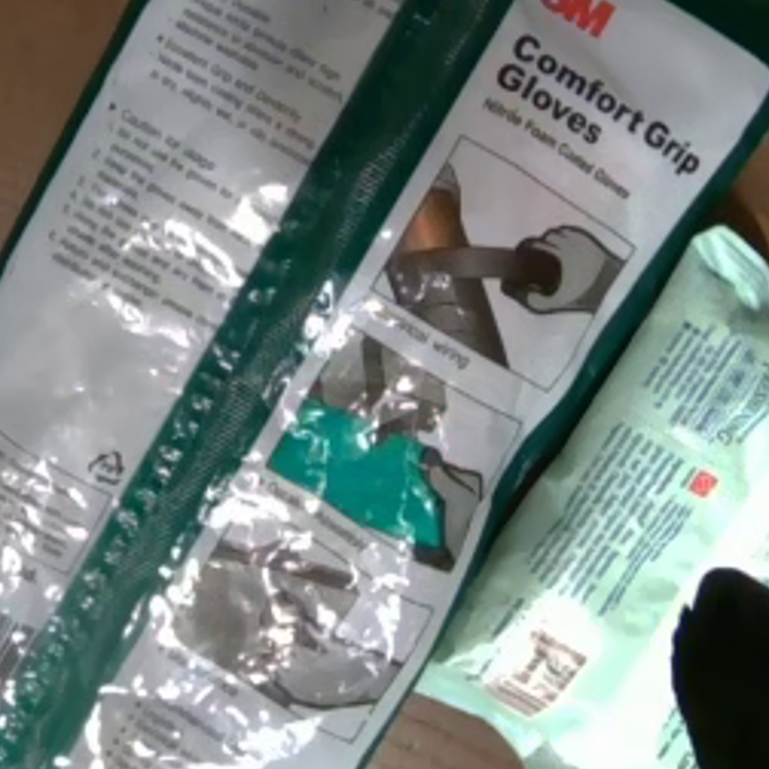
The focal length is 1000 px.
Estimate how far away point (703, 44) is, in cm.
21.5
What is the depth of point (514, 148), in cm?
21.3
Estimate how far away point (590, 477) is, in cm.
21.9
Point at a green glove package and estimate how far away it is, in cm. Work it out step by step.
Pixel: (486, 7)
Opposite edges: (53, 158), (541, 460)
Span in the image = √((541 - 53)² + (460 - 158)²) = 574 px
Real span ≈ 13.0 cm
Distance from the camera = focal length × real span / span in the image = 1000 × 13.0 / 574 = 22.6 cm
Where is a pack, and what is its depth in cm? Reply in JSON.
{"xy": [758, 459], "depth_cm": 21.2}
